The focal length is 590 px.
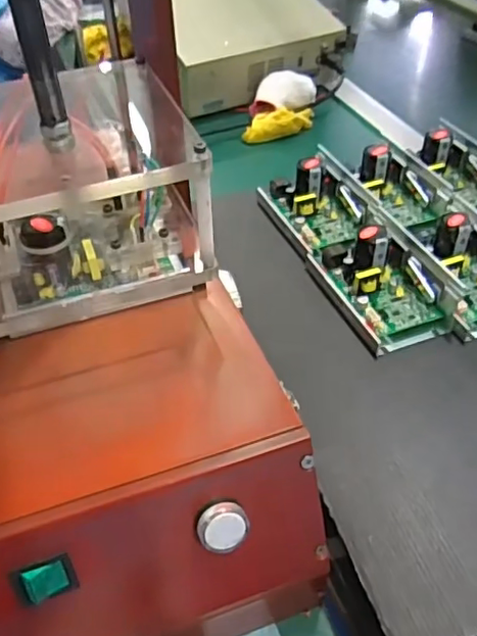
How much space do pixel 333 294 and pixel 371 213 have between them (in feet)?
0.331

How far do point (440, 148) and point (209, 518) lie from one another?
0.490 metres

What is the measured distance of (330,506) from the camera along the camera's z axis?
0.399 meters

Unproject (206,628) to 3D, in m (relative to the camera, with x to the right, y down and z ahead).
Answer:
(-0.022, 0.216, 0.399)

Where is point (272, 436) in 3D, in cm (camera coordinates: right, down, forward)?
(2.0, 6.9, 34.4)

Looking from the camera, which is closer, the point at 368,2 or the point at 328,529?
the point at 328,529

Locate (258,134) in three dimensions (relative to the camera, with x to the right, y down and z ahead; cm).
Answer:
(3.0, -27.2, 90.1)

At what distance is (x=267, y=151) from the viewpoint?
942 millimetres

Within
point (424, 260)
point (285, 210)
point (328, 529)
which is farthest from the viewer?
point (285, 210)

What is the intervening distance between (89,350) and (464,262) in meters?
0.345

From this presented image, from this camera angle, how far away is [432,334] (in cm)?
51.1

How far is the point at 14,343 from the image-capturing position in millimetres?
397

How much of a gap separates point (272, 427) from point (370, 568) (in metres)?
0.114

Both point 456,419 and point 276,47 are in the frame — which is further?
point 276,47

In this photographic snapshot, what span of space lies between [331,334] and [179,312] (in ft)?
0.553

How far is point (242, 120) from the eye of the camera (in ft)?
3.212

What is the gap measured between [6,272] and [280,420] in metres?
0.201

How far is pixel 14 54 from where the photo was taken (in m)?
1.230

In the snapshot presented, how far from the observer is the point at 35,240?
0.398m

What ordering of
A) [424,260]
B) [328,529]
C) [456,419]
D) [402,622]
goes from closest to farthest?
[402,622] → [328,529] → [456,419] → [424,260]

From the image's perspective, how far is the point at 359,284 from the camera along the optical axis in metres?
0.523

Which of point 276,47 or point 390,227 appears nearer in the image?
point 390,227

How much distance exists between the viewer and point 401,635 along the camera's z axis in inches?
13.29
